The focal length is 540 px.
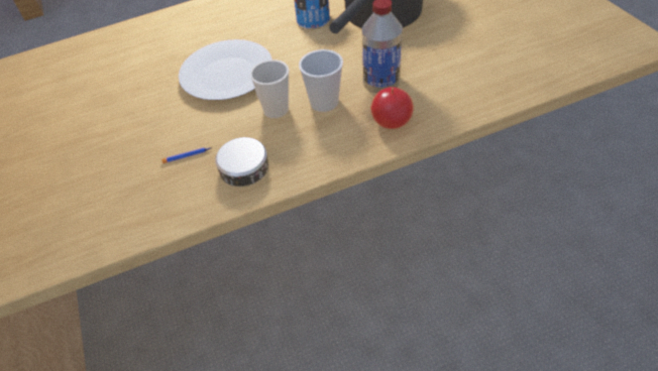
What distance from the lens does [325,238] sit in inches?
63.91

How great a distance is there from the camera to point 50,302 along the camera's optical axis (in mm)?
1306

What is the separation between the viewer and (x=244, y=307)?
149.0cm

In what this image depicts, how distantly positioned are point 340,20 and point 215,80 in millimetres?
278

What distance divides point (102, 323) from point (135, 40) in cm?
80.7

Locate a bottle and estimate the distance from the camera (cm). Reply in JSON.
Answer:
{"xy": [382, 48], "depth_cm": 92.0}

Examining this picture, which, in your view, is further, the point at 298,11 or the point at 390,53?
the point at 298,11

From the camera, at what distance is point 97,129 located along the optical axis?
3.232 feet

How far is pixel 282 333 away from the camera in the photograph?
143.3 centimetres

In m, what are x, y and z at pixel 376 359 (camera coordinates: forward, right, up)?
(1.377, 0.117, -0.439)

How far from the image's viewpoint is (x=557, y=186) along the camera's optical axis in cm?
169.9

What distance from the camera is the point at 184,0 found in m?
2.573

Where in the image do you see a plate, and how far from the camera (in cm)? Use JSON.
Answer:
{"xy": [222, 68], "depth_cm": 107.1}

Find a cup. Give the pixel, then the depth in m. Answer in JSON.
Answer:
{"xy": [322, 85], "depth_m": 0.918}

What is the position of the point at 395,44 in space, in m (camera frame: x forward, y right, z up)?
(0.923, 0.112, 0.240)

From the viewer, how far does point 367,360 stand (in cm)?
137.7

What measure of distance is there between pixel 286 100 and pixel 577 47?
1.818ft

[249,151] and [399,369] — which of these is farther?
[399,369]

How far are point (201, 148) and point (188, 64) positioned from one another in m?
0.240
